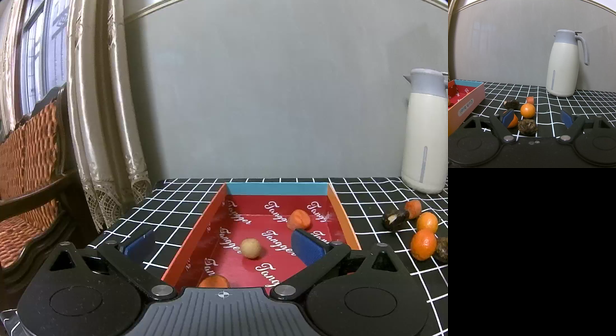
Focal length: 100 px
[INFO] depth of the orange chunk at <530, 99>: 0.28m
[INFO] the box at <466, 101>/point <573, 87> closer to camera: the box at <466, 101>
[INFO] distance from camera to point <526, 73>: 0.49m
